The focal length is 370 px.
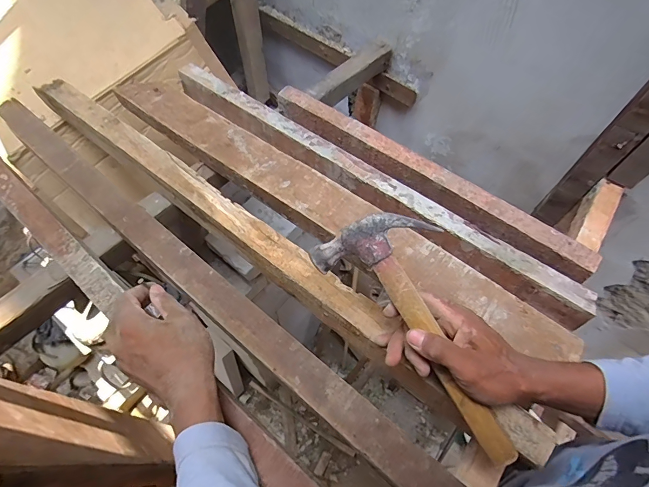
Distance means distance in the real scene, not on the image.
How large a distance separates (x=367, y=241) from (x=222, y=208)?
257 millimetres

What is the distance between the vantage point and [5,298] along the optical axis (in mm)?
520

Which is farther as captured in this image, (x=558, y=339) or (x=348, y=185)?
(x=348, y=185)

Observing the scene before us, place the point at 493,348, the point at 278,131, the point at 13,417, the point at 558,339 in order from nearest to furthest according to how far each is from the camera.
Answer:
the point at 493,348, the point at 558,339, the point at 278,131, the point at 13,417

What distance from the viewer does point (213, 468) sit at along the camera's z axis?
29.9 cm

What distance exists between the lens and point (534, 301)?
50.0 cm

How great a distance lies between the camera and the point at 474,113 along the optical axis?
0.862 metres

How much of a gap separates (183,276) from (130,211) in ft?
0.459

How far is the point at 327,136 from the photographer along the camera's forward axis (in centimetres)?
67.1

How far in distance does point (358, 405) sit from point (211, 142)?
1.505 feet

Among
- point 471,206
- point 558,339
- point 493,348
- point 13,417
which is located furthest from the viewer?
point 13,417

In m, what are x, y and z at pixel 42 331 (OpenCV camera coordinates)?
(-1.591, 0.499, 2.117)

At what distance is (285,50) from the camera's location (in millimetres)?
1074

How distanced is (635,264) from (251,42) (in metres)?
1.100

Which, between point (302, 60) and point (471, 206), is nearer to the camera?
point (471, 206)

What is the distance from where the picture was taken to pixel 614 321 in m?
0.969

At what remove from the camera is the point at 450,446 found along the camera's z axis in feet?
1.389

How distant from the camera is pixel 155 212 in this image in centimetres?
61.4

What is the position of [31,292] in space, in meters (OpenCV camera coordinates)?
(-0.413, 0.069, 0.527)

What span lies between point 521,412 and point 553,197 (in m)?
0.482

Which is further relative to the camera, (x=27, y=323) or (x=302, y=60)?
(x=302, y=60)

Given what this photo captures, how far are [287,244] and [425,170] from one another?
24.7cm

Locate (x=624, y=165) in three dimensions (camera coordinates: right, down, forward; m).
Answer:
(0.482, -0.125, 0.601)
